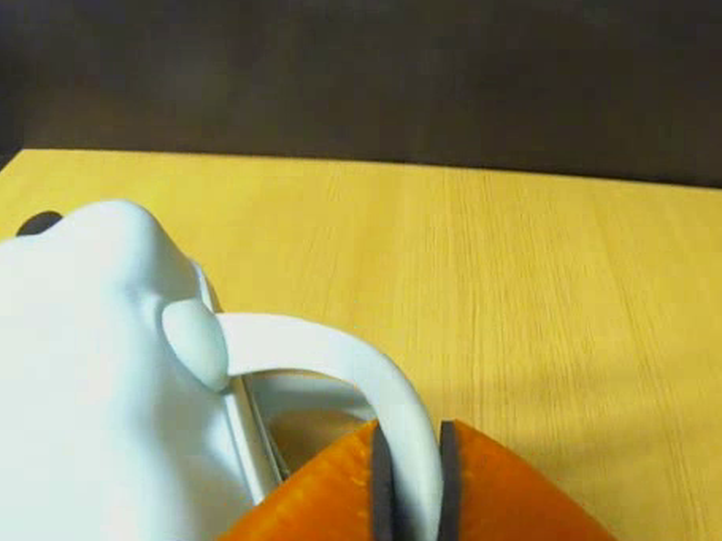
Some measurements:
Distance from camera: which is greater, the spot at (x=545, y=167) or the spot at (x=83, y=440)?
The spot at (x=545, y=167)
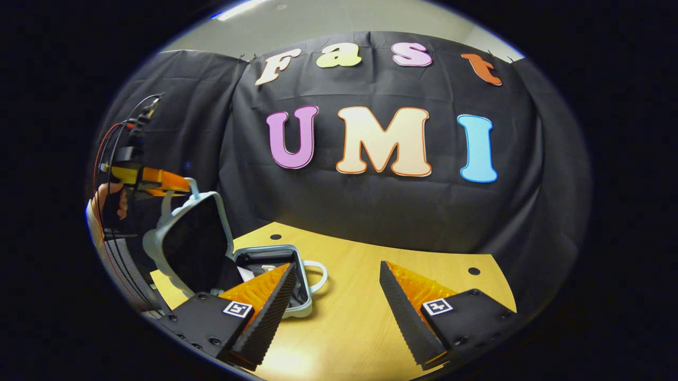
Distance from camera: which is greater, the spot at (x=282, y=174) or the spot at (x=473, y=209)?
The spot at (x=282, y=174)
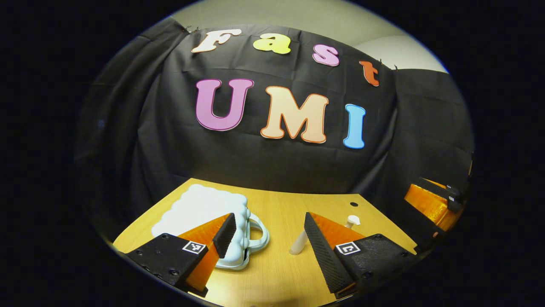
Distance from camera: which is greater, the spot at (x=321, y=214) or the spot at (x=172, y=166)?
The spot at (x=172, y=166)
